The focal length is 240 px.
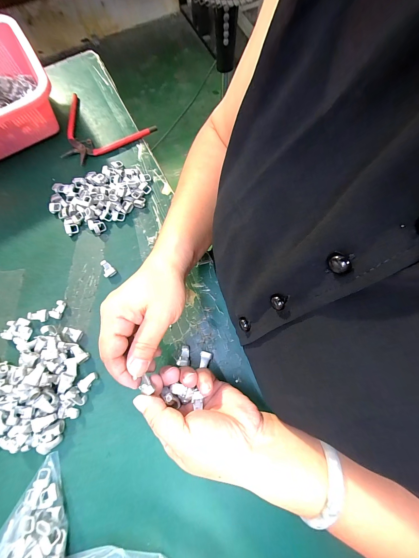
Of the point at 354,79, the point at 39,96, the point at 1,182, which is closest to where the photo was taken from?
the point at 354,79

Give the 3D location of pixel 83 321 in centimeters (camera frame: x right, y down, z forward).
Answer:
(-16.2, 5.4, 30.5)

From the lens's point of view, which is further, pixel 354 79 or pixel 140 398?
pixel 140 398

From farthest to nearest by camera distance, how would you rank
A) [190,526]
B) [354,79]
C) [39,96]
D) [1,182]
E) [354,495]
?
[1,182] → [39,96] → [190,526] → [354,495] → [354,79]

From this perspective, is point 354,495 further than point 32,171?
No

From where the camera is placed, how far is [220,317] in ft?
0.979

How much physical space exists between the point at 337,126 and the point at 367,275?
0.082m

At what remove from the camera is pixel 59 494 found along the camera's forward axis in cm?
25.2

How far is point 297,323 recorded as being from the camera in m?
0.154

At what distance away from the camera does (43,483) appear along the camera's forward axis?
0.250 m

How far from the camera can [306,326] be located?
0.493 ft

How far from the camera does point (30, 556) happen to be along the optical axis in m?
0.228

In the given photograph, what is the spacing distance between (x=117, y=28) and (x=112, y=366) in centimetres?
202.8

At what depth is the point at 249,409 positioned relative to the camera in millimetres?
203

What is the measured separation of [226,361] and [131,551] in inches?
8.00

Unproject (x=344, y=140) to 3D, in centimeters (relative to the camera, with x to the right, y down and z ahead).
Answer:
(7.2, -7.4, 12.8)

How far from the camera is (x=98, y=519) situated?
24.7cm

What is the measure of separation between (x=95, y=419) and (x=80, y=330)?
0.105 metres

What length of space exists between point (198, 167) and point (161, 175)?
10.3 centimetres

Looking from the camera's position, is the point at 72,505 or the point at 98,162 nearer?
the point at 72,505

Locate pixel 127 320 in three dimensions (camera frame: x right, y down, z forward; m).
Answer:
(-0.068, 0.035, 0.198)

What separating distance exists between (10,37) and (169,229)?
410mm

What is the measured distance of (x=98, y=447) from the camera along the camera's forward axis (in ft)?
0.872
